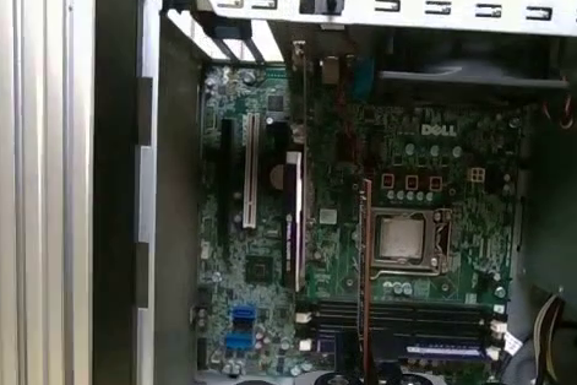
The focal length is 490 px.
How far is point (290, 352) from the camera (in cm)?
38.7
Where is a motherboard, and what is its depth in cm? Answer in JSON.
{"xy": [304, 204], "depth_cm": 30.8}
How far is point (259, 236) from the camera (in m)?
0.38
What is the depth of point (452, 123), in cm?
37.0
